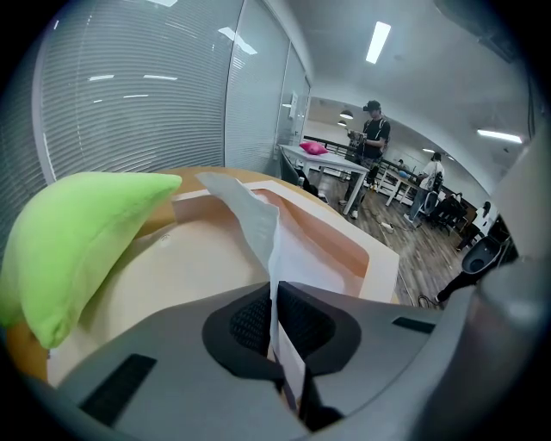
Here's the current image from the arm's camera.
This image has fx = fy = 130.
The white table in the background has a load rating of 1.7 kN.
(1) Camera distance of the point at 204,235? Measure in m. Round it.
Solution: 0.2 m.
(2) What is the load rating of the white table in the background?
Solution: The white table's load rating is 1.7 kN.
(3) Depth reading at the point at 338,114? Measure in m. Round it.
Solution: 3.9 m.
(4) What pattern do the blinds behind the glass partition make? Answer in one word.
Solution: Stripes
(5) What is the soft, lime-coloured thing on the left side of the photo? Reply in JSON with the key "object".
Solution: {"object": "pillow"}
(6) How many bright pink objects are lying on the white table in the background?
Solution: There is one bright pink object on the white table.
